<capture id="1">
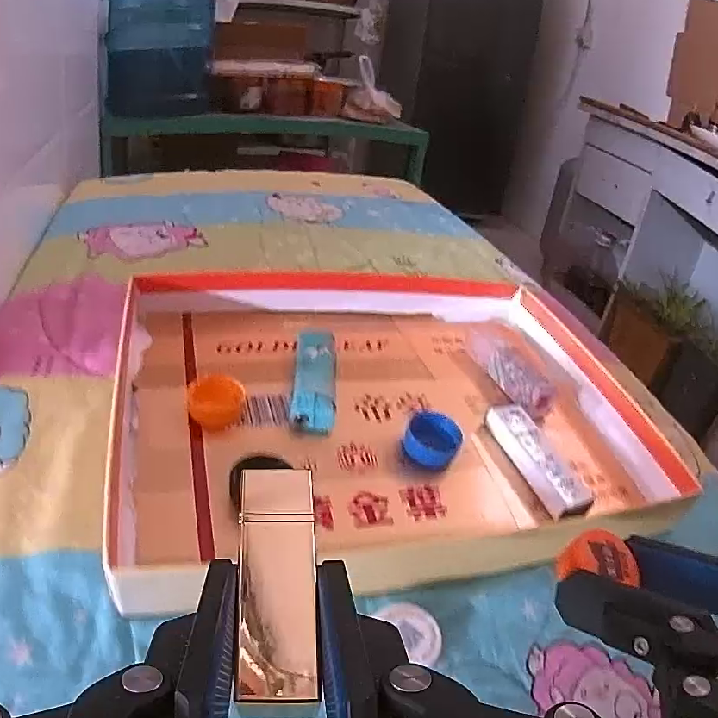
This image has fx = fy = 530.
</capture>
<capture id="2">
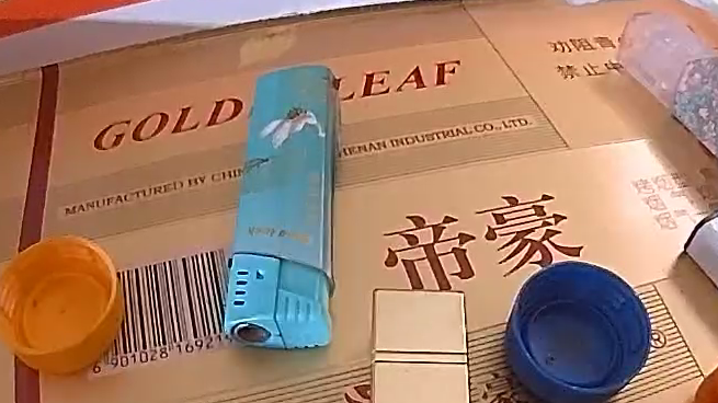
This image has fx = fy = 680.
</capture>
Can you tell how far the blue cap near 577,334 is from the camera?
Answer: 14.3 centimetres
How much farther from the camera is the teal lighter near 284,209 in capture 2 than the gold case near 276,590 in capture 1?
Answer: 3.5 centimetres
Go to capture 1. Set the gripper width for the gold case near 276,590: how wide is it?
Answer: 1.7 centimetres
